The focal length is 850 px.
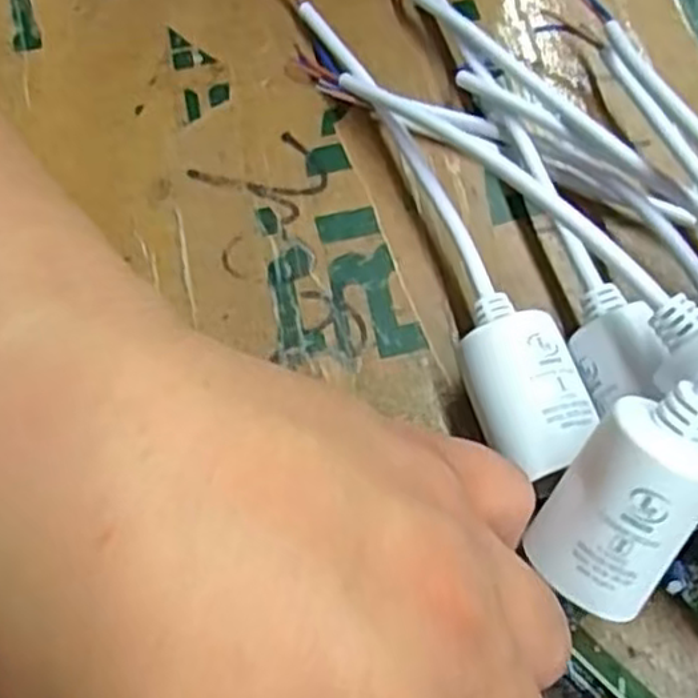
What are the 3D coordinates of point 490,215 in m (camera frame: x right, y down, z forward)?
(0.044, -0.042, 0.262)

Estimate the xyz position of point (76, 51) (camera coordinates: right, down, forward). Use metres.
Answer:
(-0.095, -0.104, 0.300)

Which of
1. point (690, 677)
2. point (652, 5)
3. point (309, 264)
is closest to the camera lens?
point (690, 677)

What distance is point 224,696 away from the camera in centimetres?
12.2

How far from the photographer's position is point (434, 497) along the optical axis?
0.492 feet

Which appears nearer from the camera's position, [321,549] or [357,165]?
[321,549]

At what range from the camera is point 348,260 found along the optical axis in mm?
258

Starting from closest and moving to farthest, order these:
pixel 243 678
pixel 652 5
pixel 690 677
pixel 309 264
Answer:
pixel 243 678 < pixel 690 677 < pixel 309 264 < pixel 652 5

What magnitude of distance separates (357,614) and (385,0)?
0.24m

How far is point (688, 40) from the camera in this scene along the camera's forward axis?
28.3 cm

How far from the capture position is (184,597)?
12.4 cm

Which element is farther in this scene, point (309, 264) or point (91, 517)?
point (309, 264)

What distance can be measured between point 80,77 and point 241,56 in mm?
56

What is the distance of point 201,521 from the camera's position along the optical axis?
129 millimetres

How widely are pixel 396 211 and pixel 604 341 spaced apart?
82 millimetres

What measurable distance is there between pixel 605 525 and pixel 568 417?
3.3 cm

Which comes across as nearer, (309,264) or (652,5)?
(309,264)

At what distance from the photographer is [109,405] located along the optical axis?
13.6 cm

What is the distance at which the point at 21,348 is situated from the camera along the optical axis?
13.8cm

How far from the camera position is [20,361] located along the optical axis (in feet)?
0.45

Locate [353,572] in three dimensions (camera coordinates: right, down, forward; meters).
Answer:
(0.001, 0.034, 0.130)
